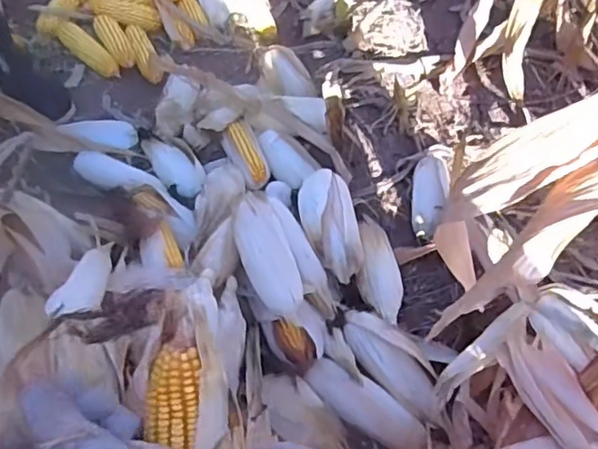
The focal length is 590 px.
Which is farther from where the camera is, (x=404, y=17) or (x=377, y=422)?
(x=404, y=17)

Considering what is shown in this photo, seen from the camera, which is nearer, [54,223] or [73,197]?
[54,223]

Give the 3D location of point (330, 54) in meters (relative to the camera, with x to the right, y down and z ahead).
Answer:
(0.075, -0.401, 1.391)

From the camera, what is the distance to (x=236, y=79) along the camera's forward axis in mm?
1345

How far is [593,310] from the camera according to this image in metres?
0.856

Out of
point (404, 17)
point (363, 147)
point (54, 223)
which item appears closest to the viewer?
point (54, 223)

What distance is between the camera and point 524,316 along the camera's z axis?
0.865m

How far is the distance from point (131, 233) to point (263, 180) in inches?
9.82

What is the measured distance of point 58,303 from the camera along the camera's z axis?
0.777 meters

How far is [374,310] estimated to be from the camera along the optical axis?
924 millimetres

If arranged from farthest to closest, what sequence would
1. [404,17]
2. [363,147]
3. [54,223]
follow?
[404,17]
[363,147]
[54,223]

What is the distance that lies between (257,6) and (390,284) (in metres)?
0.871

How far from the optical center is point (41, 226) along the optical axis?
88.3cm

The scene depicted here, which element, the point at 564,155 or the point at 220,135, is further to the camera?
the point at 220,135

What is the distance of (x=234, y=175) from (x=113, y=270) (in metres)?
0.272

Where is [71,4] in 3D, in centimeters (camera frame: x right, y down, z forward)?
(-51.5, -50.3, 139.4)

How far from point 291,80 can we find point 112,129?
0.377 meters

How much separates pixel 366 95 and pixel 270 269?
0.588 metres

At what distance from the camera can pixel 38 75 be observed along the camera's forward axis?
126.3cm

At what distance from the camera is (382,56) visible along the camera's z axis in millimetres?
1395

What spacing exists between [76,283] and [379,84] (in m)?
0.790

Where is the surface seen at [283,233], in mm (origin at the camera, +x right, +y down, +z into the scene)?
(-23, 13, 910)

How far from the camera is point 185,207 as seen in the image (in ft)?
3.353
